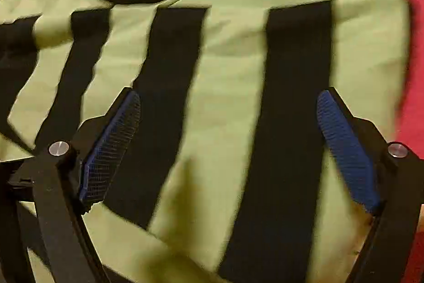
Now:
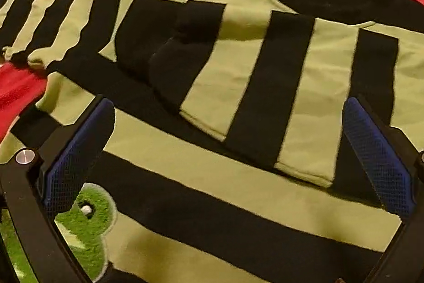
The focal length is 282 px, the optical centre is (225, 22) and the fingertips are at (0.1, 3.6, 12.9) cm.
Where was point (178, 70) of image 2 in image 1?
[5, 88]
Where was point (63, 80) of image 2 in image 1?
out of view
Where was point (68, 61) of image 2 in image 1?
out of view
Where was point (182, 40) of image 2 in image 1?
[11, 58]
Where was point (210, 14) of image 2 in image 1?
[26, 30]
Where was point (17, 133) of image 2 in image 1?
out of view
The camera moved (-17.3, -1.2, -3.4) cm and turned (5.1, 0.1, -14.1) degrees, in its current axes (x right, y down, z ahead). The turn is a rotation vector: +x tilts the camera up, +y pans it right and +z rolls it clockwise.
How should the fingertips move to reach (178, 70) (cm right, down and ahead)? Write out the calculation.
Same point in image 1: (5, 88)
Lens distortion: too large to triangulate
Estimated depth ~ 23.1 cm
Right of the camera ~ -4.0 cm
Down from the camera ~ 4.1 cm
Offset = (right, down, depth) - fingertips = (-4.0, 4.1, 23.1) - (0.1, 3.6, 12.9) = (-4.1, 0.5, 10.2) cm
Is that point where the fingertips would close? no
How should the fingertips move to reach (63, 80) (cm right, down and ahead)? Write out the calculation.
Same point in image 1: out of view, so can't triangulate
Estimated depth ~ 22.9 cm
Right of the camera ~ -15.2 cm
Down from the camera ~ 5.5 cm
Offset = (right, down, depth) - fingertips = (-15.2, 5.5, 22.9) - (0.1, 3.6, 12.9) = (-15.3, 1.9, 10.0) cm
Is that point where the fingertips would close? no
